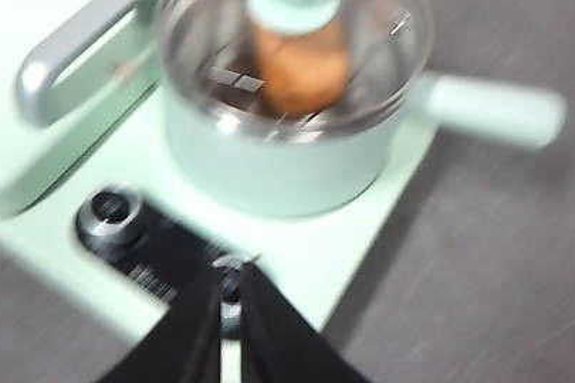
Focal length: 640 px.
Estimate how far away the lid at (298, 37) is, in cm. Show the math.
Actual size ≈ 15.3 cm
Opposite edges: (159, 18), (428, 56)
Size in pixels = √((428 - 159)² + (56 - 18)²) = 272 px
Distance = focal length · actual size / size in pixels = 640 · 15.3 / 272 = 36.0 cm
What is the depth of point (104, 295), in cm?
36.1
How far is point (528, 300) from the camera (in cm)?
42.2
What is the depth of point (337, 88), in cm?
37.7
